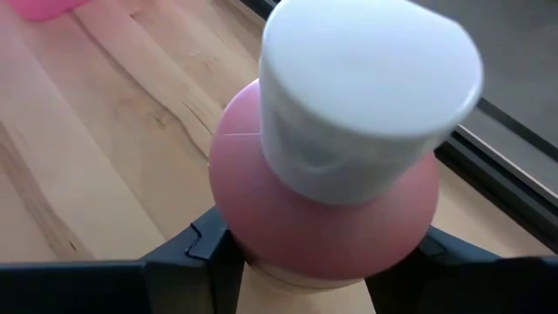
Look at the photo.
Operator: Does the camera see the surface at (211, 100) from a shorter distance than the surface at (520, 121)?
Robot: yes
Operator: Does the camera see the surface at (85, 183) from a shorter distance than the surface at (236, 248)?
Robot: no
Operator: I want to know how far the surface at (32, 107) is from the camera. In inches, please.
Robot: 8.6 inches
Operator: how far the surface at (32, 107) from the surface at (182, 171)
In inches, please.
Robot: 5.3 inches
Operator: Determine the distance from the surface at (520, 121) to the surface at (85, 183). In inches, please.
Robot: 65.3 inches
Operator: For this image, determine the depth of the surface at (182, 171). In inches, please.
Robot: 7.9 inches
